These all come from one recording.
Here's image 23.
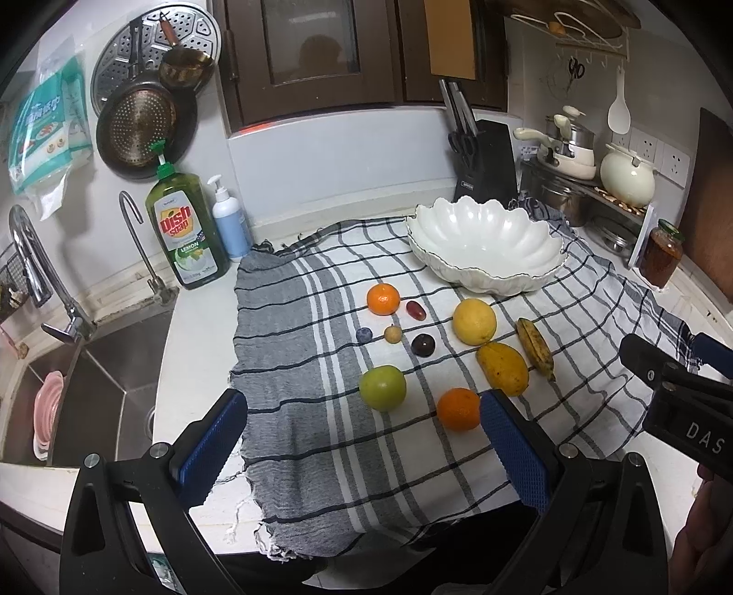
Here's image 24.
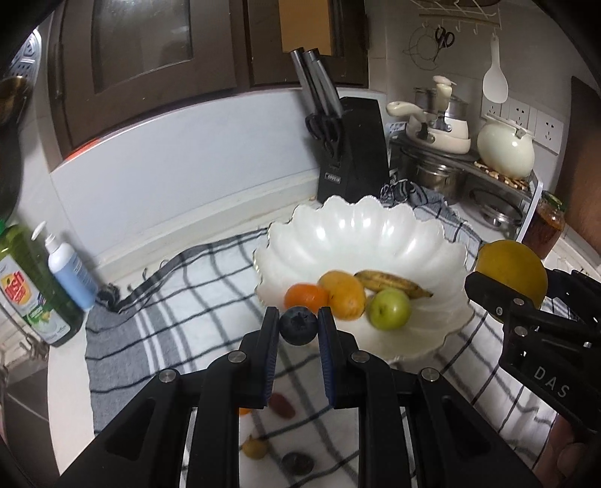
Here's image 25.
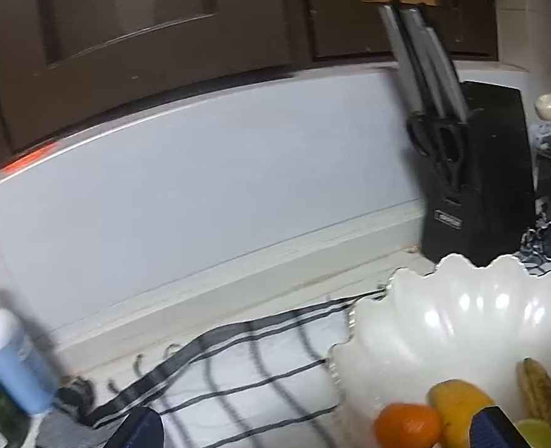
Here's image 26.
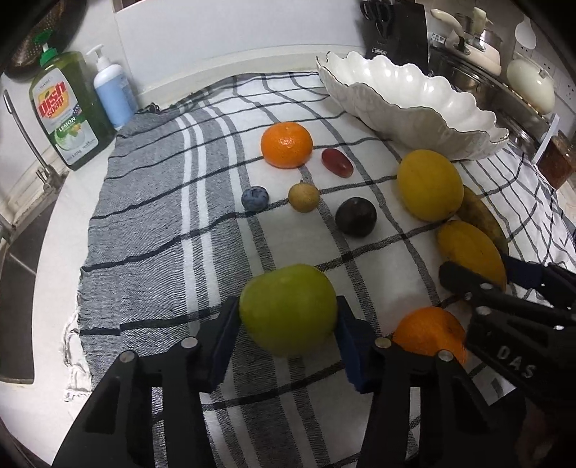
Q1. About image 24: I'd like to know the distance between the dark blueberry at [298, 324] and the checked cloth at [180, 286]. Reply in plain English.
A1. 11.4 inches or so.

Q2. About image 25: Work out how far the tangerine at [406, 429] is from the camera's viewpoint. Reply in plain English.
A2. Maybe 8.7 inches.

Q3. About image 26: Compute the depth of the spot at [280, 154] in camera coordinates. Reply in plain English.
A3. Depth: 6.9 inches.

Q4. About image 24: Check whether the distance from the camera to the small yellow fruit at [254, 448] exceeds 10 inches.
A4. No.

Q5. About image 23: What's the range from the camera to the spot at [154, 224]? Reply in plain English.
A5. 15.2 inches, roughly.

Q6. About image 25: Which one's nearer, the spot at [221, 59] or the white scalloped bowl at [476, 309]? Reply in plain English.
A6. Should be the white scalloped bowl at [476, 309].

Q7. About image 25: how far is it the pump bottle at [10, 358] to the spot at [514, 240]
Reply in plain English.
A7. Estimated: 24.4 inches.

